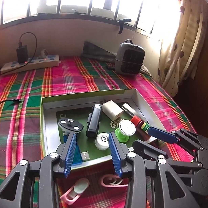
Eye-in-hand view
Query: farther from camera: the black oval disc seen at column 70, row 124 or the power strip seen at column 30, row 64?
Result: The power strip.
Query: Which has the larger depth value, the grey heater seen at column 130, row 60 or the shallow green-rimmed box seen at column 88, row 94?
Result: The grey heater.
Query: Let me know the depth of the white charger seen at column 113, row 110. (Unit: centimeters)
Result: 22.2 cm.
